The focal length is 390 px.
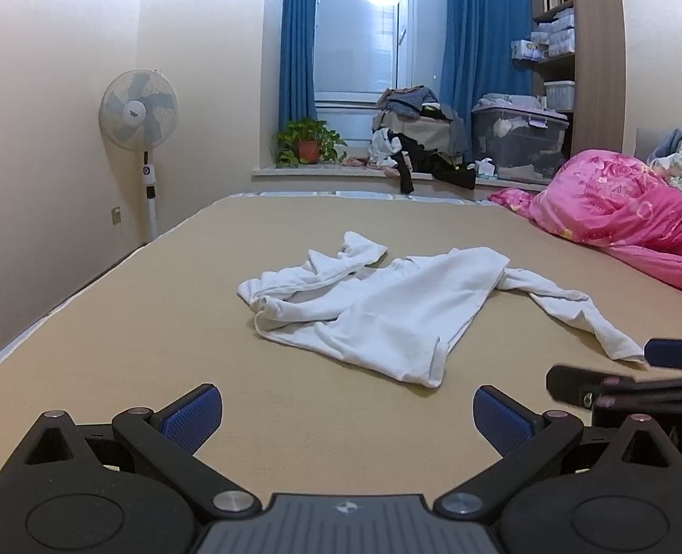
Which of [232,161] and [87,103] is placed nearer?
[87,103]

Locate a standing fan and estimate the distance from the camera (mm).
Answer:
[138,113], 1768 mm

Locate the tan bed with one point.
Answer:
[99,354]

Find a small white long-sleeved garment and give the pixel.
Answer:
(391, 306)

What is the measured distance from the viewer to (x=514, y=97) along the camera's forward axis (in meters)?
2.256

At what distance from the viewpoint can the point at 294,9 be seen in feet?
7.998

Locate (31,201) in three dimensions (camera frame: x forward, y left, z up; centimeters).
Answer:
(135.5, 142.8, 36.7)

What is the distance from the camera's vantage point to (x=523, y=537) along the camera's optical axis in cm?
4.7

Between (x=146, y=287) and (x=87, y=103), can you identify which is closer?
(x=146, y=287)

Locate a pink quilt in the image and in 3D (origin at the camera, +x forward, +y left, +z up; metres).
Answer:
(647, 223), at (0.945, -0.964, 0.183)

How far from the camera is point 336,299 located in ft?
1.984

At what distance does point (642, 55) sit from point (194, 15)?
284.9 centimetres

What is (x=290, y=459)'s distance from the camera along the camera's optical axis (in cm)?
32.4

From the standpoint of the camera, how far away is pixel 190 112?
2122mm

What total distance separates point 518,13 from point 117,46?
9.359 feet

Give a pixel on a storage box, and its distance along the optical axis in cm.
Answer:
(517, 142), 218.3 cm

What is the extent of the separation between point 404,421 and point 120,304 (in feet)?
1.799

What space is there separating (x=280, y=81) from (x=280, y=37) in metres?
0.354

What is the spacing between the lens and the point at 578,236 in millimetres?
1135

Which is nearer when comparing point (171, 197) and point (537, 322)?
point (537, 322)

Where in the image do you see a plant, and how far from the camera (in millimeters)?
(308, 142), 2531 millimeters

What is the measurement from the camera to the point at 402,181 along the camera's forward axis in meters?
2.221

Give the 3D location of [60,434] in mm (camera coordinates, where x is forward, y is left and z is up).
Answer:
(72, 70, -38)
